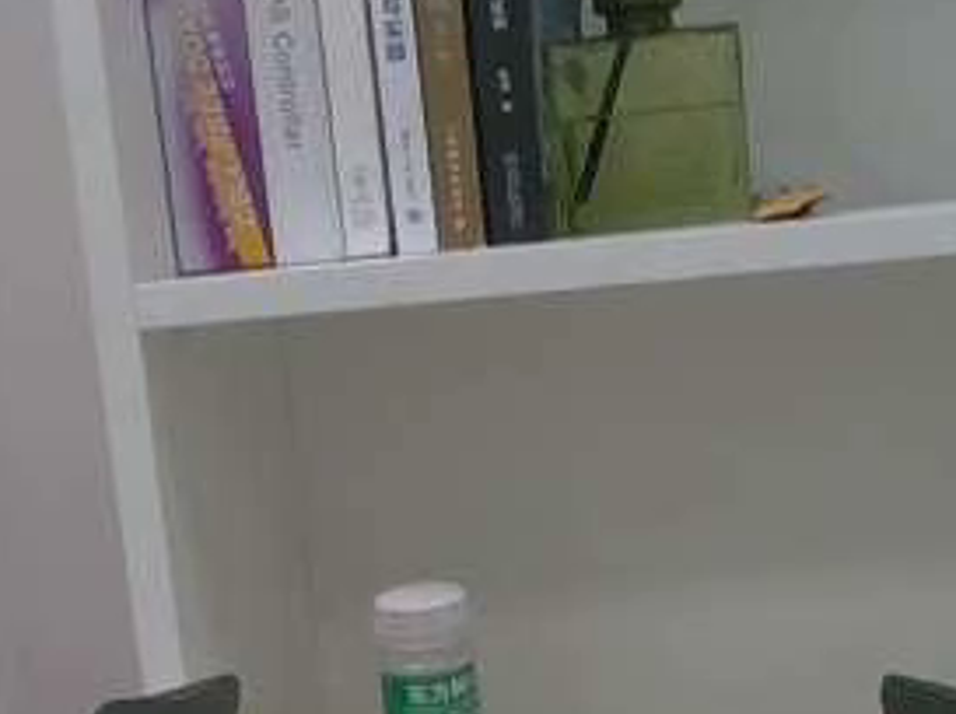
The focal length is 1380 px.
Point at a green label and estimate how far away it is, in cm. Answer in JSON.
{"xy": [428, 701], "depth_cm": 57.2}
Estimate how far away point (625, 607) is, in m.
0.790
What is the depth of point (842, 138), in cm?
74.6
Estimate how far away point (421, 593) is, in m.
0.583
